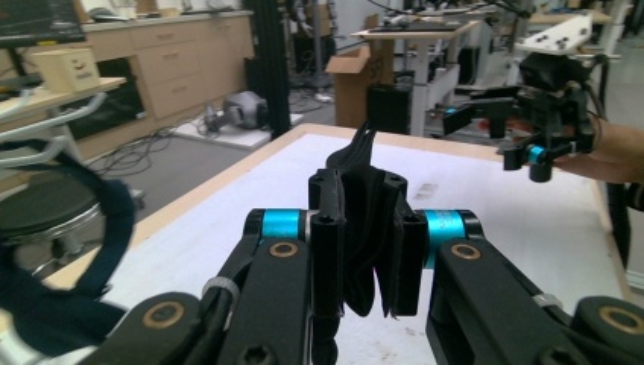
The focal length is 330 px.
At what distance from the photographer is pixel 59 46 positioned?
1.522 metres

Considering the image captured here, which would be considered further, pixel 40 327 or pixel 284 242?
pixel 40 327

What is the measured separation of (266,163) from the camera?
1.983ft

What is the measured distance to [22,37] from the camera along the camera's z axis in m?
1.406

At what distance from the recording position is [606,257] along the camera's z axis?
0.350 meters

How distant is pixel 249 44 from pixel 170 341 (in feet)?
12.487

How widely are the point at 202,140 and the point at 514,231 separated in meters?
2.422

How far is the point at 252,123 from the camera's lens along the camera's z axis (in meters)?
2.529

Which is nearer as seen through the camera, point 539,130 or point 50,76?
point 539,130

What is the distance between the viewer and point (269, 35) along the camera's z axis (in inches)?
54.71

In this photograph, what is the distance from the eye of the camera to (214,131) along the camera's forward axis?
256.8cm

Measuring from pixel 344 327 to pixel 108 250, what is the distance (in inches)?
7.83

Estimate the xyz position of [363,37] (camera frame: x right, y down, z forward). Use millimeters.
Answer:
(250, -874, 1983)

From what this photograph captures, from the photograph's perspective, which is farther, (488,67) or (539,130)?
(488,67)

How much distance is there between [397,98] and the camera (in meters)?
2.192

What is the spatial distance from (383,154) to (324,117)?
2.286 meters

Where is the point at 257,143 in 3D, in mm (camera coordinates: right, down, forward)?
(-459, -273, 2334)

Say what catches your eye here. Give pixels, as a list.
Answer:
- black fabric strap (365,228)
